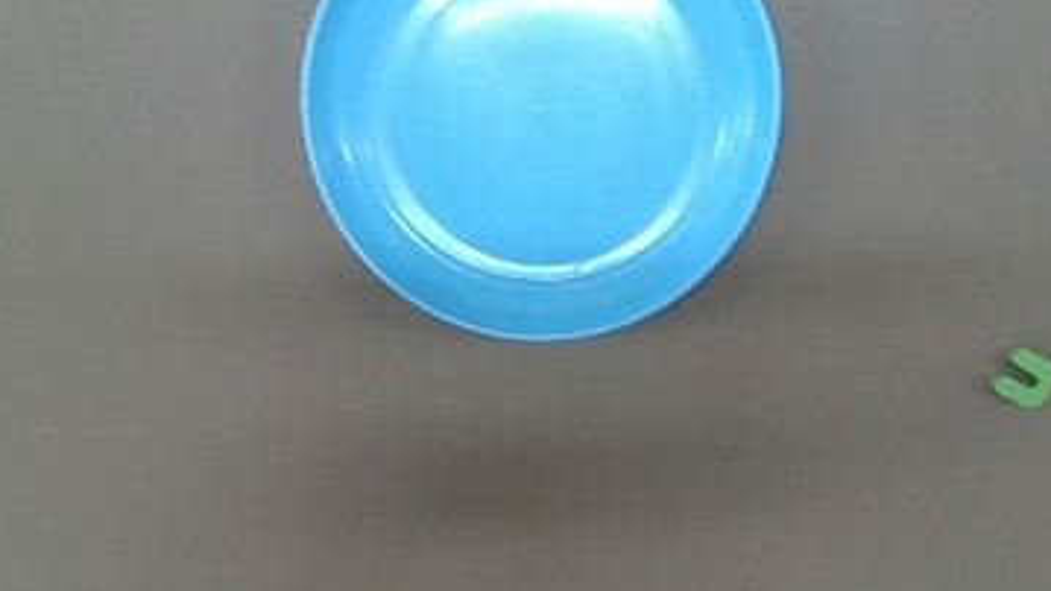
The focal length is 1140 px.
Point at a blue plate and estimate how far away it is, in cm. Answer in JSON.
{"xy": [543, 98], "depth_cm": 48.4}
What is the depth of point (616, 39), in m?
0.47
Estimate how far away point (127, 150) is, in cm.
50.5
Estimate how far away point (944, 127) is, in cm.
48.2
